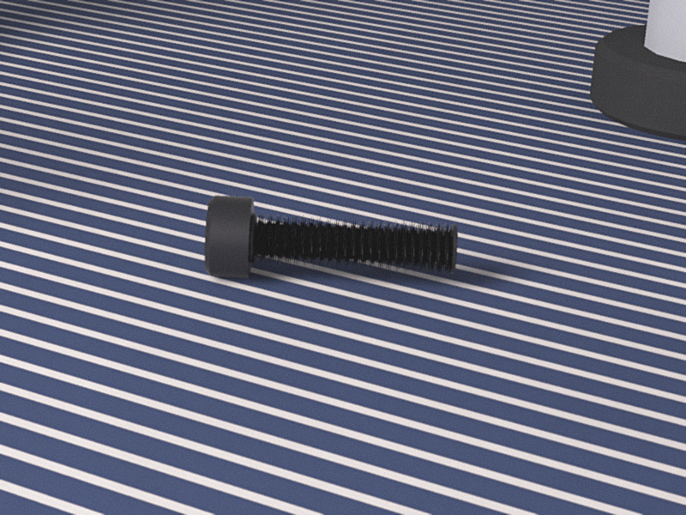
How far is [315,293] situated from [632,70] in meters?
0.28

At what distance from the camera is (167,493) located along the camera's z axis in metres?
0.46

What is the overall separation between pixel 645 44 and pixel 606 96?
38 mm

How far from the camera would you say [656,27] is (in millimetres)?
827

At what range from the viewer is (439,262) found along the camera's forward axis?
1.979 feet

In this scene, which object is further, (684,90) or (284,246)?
(684,90)

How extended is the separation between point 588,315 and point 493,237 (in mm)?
82

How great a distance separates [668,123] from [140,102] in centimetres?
26.9

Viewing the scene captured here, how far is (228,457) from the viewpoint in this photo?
479 millimetres

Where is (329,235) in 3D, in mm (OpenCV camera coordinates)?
(-5, -8, 599)

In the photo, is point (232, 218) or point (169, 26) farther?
point (169, 26)

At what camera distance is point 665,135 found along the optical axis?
2.650ft

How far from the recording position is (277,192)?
703 mm

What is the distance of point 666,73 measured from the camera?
798 mm

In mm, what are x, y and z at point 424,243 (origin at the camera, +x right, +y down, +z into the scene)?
(31, -5, 599)

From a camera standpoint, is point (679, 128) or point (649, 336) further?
point (679, 128)

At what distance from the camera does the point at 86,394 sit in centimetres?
51.3
